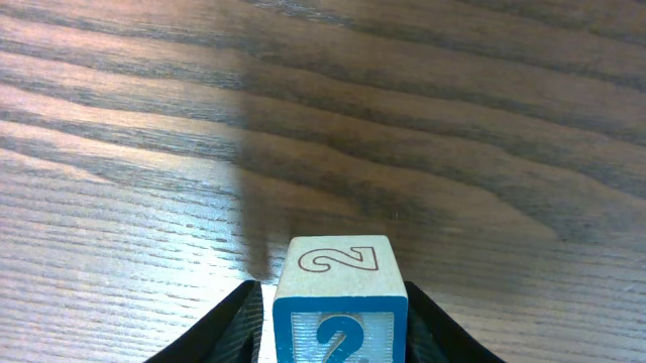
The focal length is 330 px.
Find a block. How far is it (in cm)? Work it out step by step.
Location: (341, 298)
Edges: (275, 299), (407, 299)
Span in pixels = 407 - 275 = 132 px
True span ≈ 3.0 cm
Depth = focal length × true span / span in pixels = 330 × 3.0 / 132 = 7.5 cm
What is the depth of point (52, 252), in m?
0.104
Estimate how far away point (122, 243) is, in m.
0.102
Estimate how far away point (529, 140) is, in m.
0.089
